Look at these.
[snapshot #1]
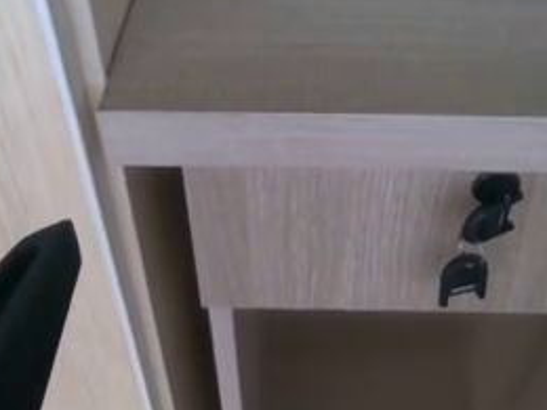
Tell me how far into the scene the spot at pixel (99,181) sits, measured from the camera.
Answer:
31.6 cm
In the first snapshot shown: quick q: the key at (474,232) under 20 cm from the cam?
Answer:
No
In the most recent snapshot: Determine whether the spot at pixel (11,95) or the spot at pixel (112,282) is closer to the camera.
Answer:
The spot at pixel (11,95)
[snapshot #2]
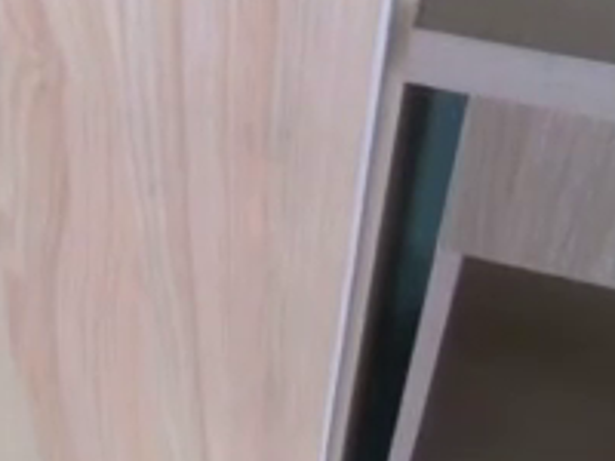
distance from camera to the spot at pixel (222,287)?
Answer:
57.5 cm
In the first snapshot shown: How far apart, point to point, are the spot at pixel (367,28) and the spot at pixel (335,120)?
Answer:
7.2 cm
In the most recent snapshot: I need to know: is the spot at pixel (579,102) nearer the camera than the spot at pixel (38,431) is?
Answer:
Yes
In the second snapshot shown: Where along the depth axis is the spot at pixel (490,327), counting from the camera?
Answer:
101.8 cm
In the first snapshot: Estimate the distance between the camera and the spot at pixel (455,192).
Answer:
32.8 cm
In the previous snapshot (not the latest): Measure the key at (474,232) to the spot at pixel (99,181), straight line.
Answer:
17.3 cm
